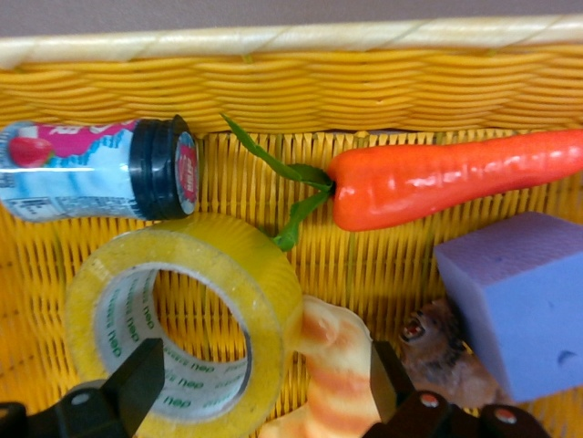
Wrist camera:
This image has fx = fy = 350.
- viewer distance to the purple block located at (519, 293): 15.2 cm
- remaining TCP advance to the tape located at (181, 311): 5.2 cm
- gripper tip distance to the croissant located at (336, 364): 4.4 cm
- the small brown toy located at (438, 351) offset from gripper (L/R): 9.0 cm right
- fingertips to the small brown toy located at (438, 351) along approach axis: 2.4 cm
